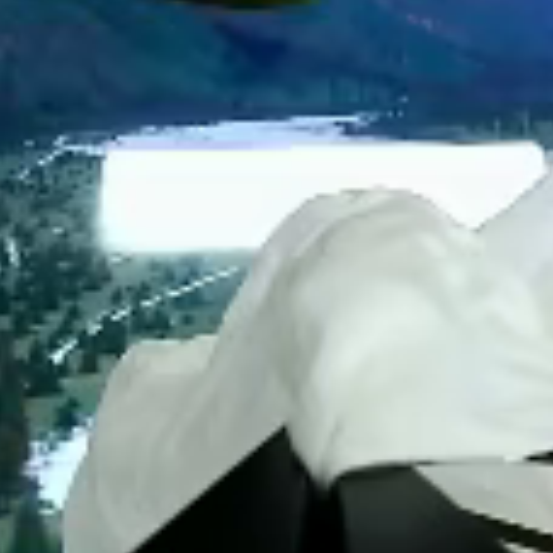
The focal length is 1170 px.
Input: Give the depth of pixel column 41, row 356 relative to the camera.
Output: That's 55.3 centimetres.
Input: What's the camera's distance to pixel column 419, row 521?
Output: About 13.9 centimetres from the camera.
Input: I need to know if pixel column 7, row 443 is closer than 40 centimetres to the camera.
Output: No.
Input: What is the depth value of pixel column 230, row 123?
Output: 62.1 centimetres from the camera.
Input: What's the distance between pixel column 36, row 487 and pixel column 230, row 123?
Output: Close to 21.6 centimetres.
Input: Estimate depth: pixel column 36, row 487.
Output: 53.3 centimetres or so.
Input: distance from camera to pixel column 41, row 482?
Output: Maybe 53.4 centimetres.
